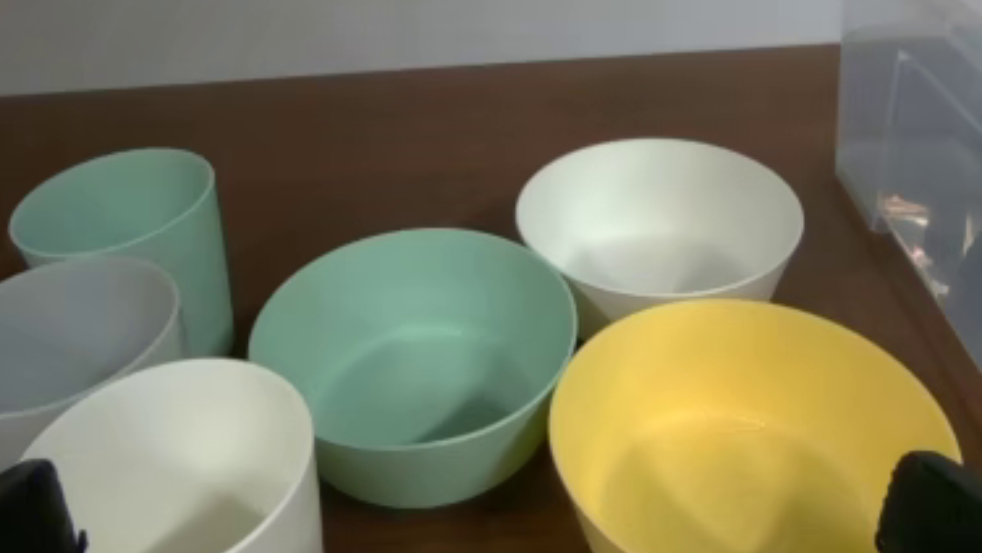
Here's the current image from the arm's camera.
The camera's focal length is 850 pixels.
[request] To grab the white bowl seen at [661, 221], do I steer left or right?
[reply] right
[request] is the yellow bowl seen at [737, 420] left of the jaws
[reply] No
[request] Tell me whether the jaws would still fall short of the yellow bowl seen at [737, 420] once pushed 0.093 meters along their axis.
[reply] Yes
[request] Tool tip moves 0.4 meters along its heading. Still short of the white cup seen at [74, 326] afterwards?
[reply] No
[request] How far does the hand need to go straight ahead to be even with the white bowl seen at [661, 221]? Answer in metres.
[reply] 0.300
[request] what sideways move puts the gripper in line with the white cup seen at [74, 326]? Answer in metres.
[reply] 0.146 left
